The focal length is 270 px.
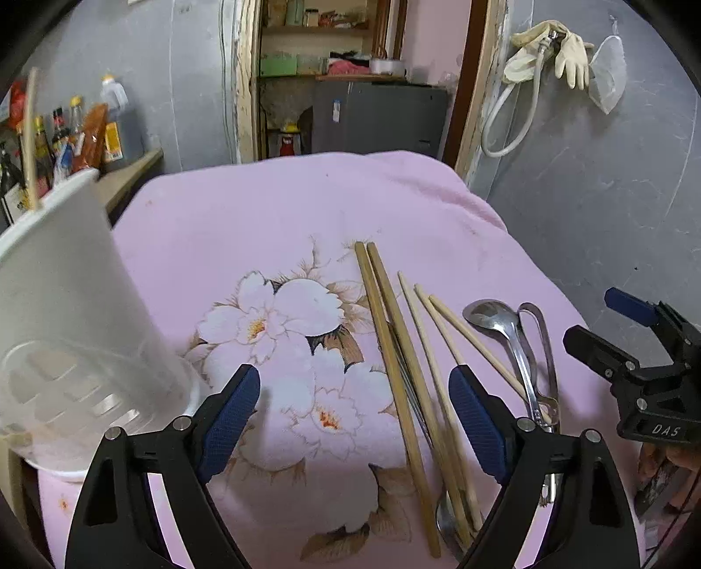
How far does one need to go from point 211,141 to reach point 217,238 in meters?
0.508

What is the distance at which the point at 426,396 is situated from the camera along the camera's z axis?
0.468 feet

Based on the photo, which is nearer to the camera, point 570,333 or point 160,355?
point 160,355

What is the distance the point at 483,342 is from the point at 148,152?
30.29 inches

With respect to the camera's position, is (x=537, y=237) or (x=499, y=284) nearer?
(x=499, y=284)

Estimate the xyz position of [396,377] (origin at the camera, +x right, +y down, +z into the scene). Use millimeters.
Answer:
(26, 48, 151)

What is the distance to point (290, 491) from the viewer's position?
0.099 meters

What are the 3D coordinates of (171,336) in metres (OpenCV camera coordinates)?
(-0.123, 0.028, 0.152)

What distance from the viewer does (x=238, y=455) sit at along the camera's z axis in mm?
108

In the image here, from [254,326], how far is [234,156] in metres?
0.616

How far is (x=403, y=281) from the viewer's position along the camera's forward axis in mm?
209

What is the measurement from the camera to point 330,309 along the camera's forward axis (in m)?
0.181

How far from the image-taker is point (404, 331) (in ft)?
0.572

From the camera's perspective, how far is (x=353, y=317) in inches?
7.13

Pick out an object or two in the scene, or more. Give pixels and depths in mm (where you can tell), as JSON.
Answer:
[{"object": "chopsticks", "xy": [390, 352], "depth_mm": 163}, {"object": "white plastic holder", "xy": [65, 306]}, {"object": "pink cloth", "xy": [306, 205], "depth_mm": 268}]

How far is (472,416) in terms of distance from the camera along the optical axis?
0.086 meters

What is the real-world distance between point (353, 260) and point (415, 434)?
0.466 ft

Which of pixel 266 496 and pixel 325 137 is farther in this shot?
pixel 325 137
